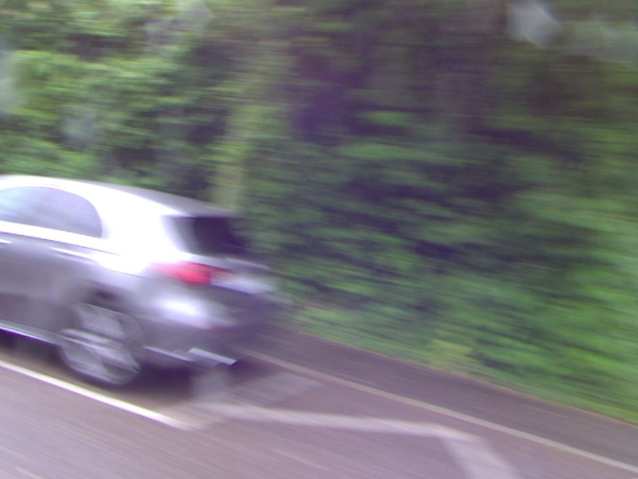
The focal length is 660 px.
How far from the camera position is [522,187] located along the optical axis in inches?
300

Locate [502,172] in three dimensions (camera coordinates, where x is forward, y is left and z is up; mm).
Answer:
(8641, -2424, 856)

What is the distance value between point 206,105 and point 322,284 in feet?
10.4

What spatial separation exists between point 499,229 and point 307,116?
115 inches

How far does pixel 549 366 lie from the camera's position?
272 inches

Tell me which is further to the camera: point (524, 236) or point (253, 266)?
point (524, 236)

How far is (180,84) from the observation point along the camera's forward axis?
9.69 meters

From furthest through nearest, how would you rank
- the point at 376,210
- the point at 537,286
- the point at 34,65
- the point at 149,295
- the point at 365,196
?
the point at 34,65, the point at 376,210, the point at 365,196, the point at 537,286, the point at 149,295

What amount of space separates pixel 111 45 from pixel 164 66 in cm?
221

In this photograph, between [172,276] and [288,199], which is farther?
[288,199]

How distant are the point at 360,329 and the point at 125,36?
6683 millimetres

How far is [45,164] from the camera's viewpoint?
10.3m

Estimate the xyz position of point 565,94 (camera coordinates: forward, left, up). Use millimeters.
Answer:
(7178, -2702, 1537)

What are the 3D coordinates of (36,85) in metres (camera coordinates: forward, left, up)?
(10.49, 4.58, 2.41)

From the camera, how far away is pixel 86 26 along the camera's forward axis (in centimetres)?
1069

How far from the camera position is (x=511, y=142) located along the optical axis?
8.62m

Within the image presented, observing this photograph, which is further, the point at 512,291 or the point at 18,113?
the point at 18,113

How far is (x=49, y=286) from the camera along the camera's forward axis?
4.97m

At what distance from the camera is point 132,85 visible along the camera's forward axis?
9.85 metres

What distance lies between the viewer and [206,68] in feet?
31.8

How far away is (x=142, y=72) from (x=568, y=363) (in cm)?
686

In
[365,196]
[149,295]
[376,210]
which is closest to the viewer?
[149,295]

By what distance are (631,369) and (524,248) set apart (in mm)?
1687
